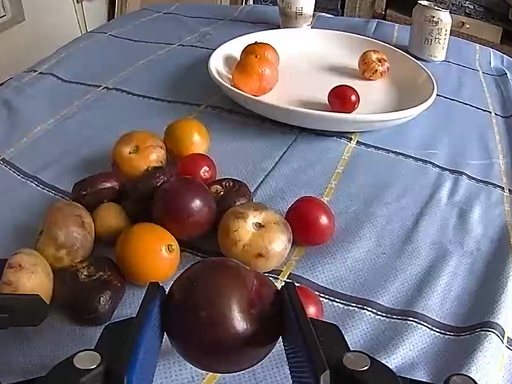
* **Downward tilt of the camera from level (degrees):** 42
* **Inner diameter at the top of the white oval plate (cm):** 24.6
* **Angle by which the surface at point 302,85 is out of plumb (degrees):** 89
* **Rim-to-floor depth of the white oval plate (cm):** 3.2
